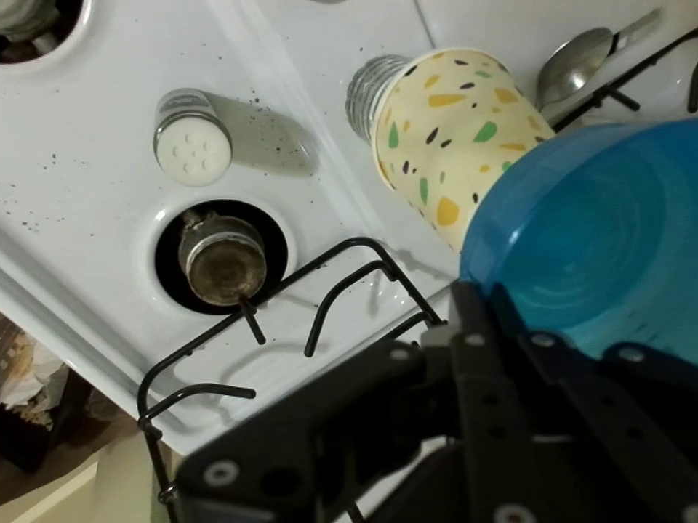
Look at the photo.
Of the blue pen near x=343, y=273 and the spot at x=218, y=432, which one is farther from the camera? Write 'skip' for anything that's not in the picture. skip
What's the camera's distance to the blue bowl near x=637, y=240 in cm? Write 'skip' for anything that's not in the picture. Its depth is about 18.9 cm.
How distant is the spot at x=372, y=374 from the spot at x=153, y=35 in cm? About 31.4 cm apart.
